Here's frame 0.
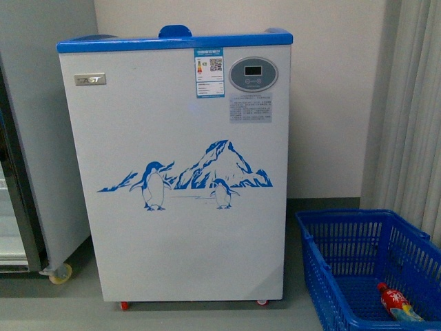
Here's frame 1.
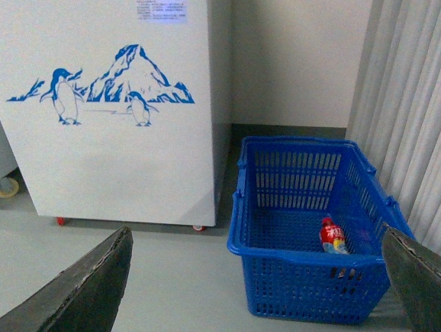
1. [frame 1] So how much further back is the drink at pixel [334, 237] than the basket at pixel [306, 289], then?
approximately 17.4 cm
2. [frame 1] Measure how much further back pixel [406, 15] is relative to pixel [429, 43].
approximately 10.8 cm
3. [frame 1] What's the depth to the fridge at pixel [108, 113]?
approximately 69.1 cm
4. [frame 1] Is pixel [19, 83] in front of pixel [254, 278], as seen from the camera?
no
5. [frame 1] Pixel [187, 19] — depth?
approximately 58.1 cm
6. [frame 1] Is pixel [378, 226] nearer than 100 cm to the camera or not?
yes
